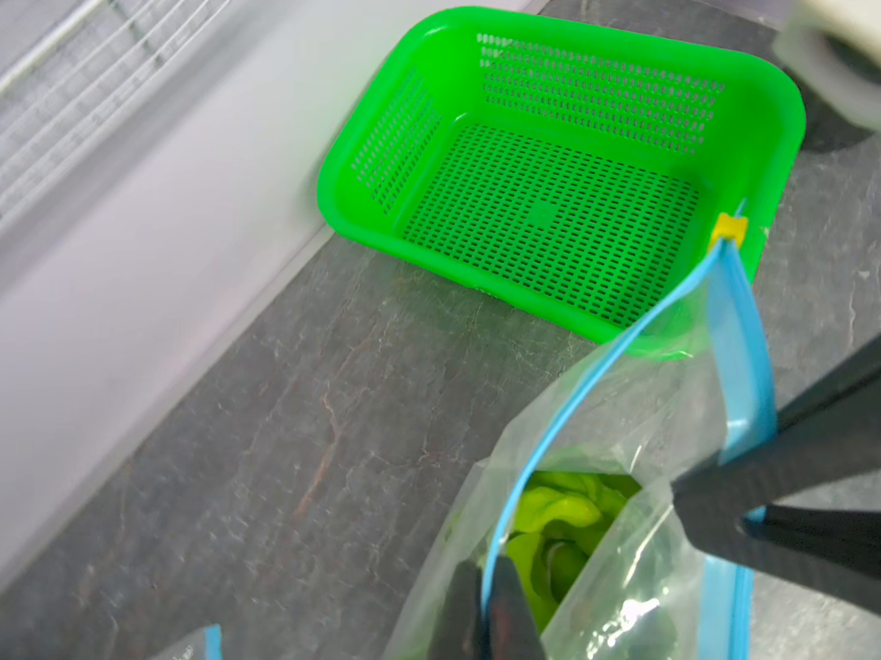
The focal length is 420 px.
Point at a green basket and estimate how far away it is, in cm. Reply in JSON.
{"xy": [543, 155], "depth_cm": 46.5}
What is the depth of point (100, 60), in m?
0.19
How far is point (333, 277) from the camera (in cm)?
47.6
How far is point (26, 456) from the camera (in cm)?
42.6
